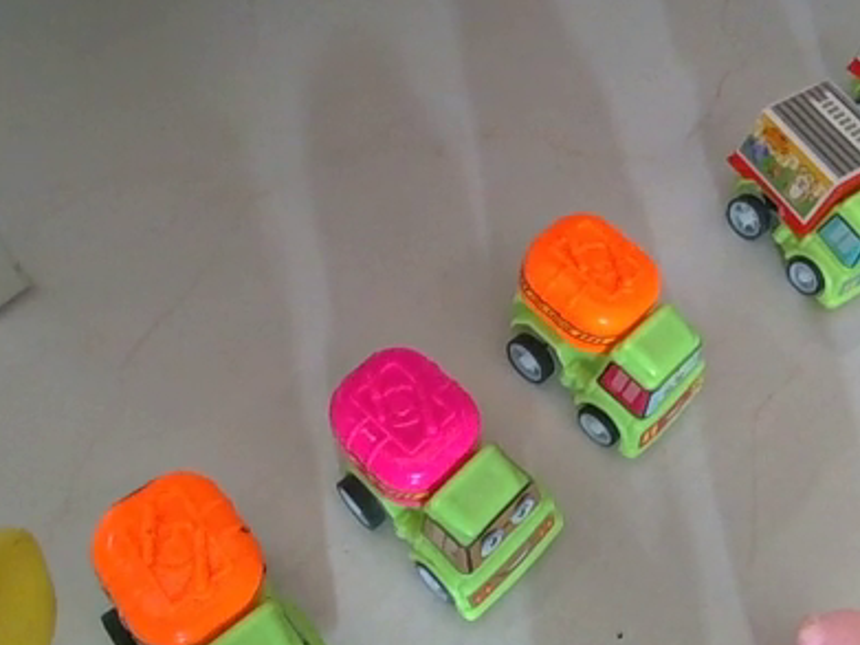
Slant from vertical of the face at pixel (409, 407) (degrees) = 84
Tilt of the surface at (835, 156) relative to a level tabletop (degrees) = 1
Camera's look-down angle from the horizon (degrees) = 61
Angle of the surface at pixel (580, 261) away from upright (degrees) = 85
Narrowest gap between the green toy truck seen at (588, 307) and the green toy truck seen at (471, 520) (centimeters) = 2.3
